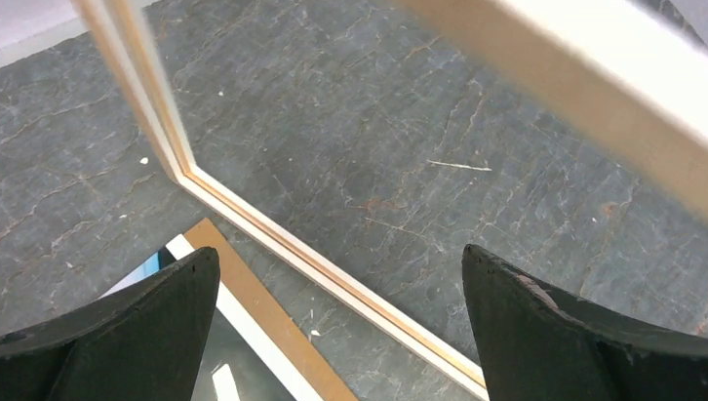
Is the camera closer to pixel (193, 363) than to pixel (3, 242)? Write 1 for yes and 0 for no.

1

So how much further back is pixel (265, 346) than pixel (74, 392), then in cm?

29.7 cm

Depth estimate for pixel (545, 205), please. In cm, please.

44.2 cm

Could you tell me how far apart pixel (303, 236) and pixel (445, 380) really are in cm?

18.5 cm

How much distance separates the camera from pixel (445, 380) in cm?

38.5 cm

What distance separates pixel (303, 236) from the camera in cm?

39.5 cm

If I drew a straight line from pixel (265, 346) to pixel (3, 242), how long would it be in cm?

24.4 cm

